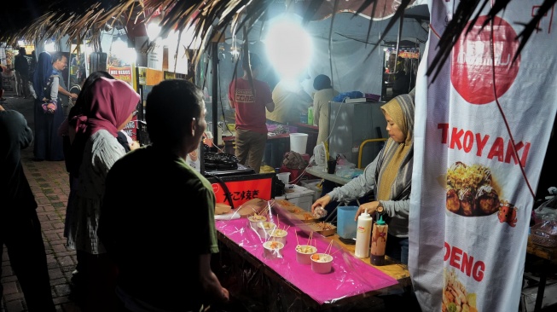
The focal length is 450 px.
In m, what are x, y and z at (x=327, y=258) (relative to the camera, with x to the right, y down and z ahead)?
(0.32, 0.68, 2.98)

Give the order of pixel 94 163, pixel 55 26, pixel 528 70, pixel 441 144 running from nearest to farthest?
pixel 528 70 < pixel 441 144 < pixel 94 163 < pixel 55 26

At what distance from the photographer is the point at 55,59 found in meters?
9.70

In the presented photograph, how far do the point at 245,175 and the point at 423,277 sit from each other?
2.24 m

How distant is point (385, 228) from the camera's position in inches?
118

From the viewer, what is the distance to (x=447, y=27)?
1367 mm

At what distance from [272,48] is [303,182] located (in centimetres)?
304

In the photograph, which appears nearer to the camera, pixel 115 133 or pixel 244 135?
pixel 115 133

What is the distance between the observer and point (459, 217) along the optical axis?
7.98 ft

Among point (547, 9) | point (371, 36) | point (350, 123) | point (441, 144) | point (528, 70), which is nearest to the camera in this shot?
point (547, 9)

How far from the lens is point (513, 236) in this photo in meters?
2.22

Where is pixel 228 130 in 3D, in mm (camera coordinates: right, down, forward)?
(-932, -482, 8305)

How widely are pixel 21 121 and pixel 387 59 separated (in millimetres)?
7937

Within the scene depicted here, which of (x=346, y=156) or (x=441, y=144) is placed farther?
(x=346, y=156)

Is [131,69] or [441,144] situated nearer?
[441,144]

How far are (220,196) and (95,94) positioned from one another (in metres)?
1.52

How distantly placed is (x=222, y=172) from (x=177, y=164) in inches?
97.2

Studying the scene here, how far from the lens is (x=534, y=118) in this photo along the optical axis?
2.09 metres

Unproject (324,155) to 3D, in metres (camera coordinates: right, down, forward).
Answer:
(0.65, -0.01, 6.38)

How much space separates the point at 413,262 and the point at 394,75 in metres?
7.24

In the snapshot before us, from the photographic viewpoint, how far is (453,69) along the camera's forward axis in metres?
2.42

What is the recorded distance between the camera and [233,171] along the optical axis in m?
4.60

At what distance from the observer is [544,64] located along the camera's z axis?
2043 millimetres
